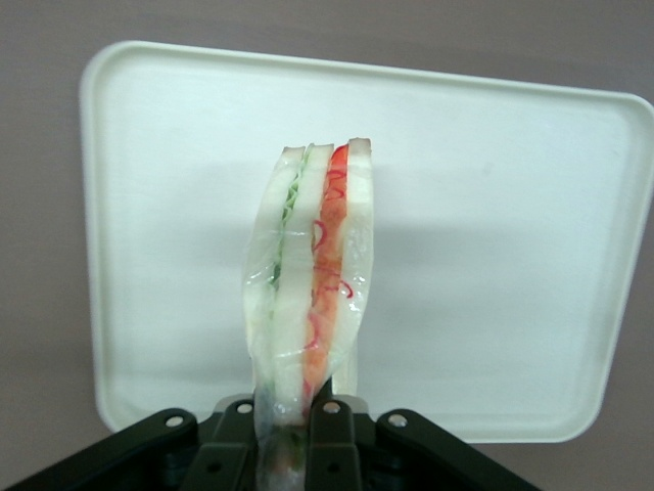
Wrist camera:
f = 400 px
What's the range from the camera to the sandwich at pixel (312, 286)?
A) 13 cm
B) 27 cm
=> A
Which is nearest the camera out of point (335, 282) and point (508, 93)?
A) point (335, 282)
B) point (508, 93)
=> A
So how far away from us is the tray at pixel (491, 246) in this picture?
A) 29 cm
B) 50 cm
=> A
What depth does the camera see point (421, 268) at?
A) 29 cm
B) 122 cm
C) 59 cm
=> A
